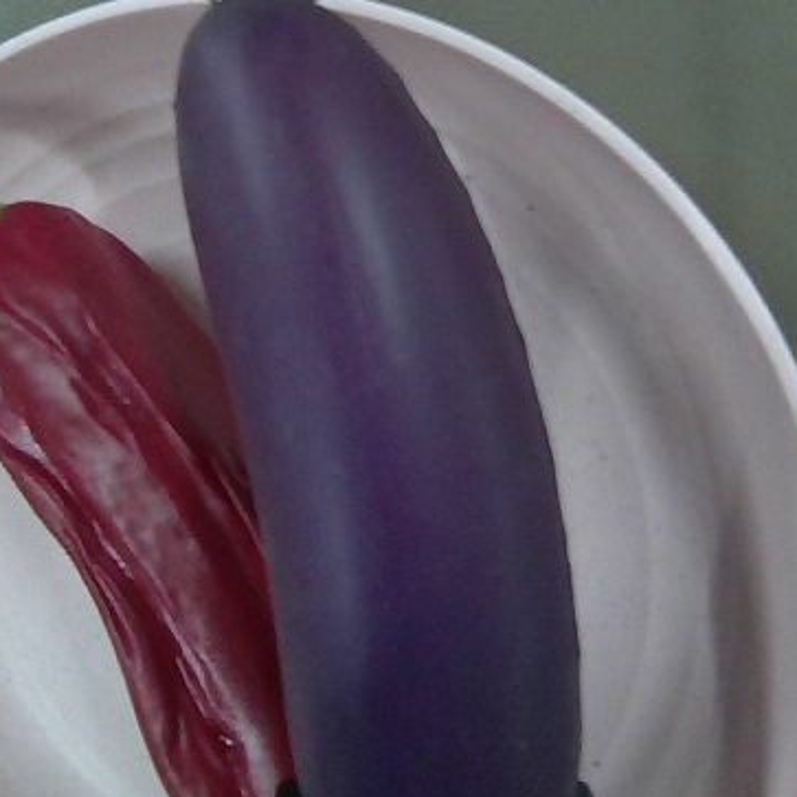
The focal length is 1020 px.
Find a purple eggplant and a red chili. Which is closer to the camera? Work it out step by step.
Purple eggplant: pixel (398, 457), depth ≈ 11.3 cm
Red chili: pixel (91, 380), depth ≈ 16.1 cm
Comparison: 11.3 < 16.1
Closer: purple eggplant
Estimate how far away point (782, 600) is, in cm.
15.7
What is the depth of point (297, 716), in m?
0.126
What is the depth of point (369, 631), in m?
0.114
